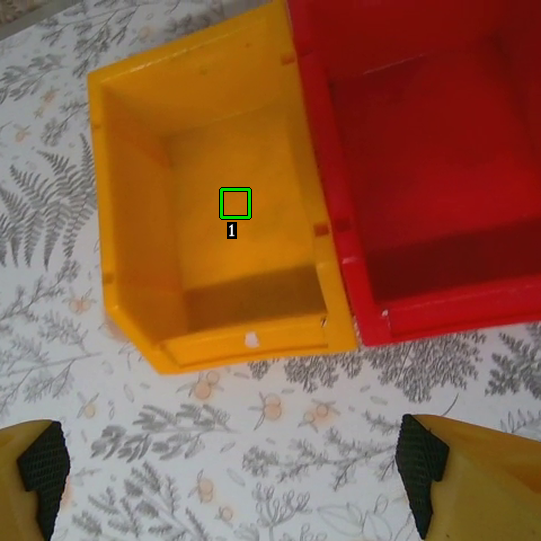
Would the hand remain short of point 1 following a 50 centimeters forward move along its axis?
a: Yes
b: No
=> b
